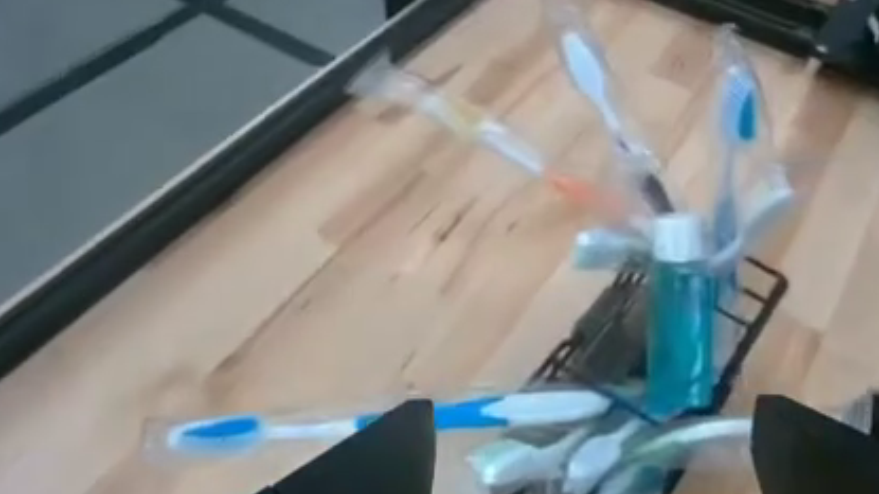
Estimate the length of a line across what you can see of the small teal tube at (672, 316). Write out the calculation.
Real size ≈ 2.9 cm
Edge pixels: (650, 316), (714, 317)
Apparent size = √((714 - 650)² + (317 - 316)²) = 64 px
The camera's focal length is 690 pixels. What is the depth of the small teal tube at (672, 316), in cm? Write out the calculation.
Depth = focal length × real size / apparent size = 690 × 2.9 / 64 = 31.3 cm
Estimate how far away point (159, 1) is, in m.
2.092
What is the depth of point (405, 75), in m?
0.584
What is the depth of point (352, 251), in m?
0.468
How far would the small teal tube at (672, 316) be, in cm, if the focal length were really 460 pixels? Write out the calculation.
Depth = focal length × real size / apparent size = 460 × 2.9 / 64 = 20.8 cm
